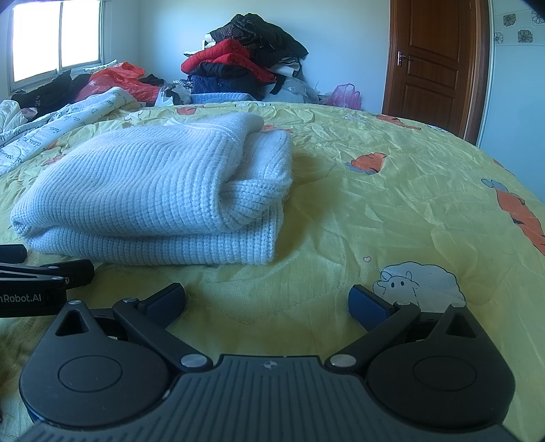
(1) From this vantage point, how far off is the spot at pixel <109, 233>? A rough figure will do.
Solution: 137 millimetres
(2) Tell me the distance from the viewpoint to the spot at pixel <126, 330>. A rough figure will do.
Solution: 72 millimetres
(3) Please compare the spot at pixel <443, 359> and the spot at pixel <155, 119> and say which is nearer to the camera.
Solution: the spot at pixel <443, 359>
